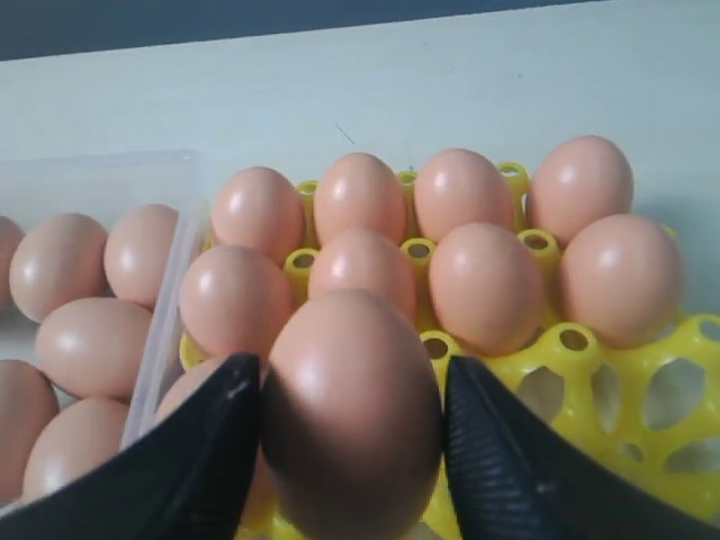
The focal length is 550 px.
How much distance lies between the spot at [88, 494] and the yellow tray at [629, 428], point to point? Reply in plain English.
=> A straight line from the spot at [88, 494] to the yellow tray at [629, 428] would be 18.8 centimeters long.
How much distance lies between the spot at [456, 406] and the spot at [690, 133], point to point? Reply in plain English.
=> A straight line from the spot at [456, 406] to the spot at [690, 133] would be 29.6 centimeters long.
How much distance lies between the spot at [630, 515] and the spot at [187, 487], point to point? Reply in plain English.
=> A straight line from the spot at [630, 515] to the spot at [187, 487] would be 5.5 centimeters long.
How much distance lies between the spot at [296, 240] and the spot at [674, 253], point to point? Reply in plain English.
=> A straight line from the spot at [296, 240] to the spot at [674, 253] would be 14.2 centimeters long.
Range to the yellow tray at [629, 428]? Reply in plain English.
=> The yellow tray at [629, 428] is at a depth of 20.0 centimeters.
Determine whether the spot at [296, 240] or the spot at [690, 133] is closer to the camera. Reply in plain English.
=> Checking the spot at [296, 240] against the spot at [690, 133], the one with less depth is the spot at [296, 240].
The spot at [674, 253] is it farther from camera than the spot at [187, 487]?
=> yes
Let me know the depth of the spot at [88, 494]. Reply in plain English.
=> From the viewpoint of this photo, the spot at [88, 494] is 6.8 centimeters away.
